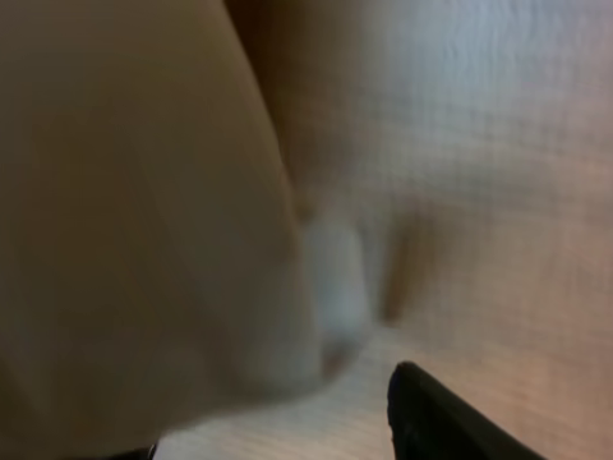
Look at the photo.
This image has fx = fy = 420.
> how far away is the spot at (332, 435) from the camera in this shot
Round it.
approximately 13 cm
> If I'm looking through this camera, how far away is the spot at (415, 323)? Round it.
approximately 11 cm
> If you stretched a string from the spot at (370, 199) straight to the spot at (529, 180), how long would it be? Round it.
approximately 4 cm
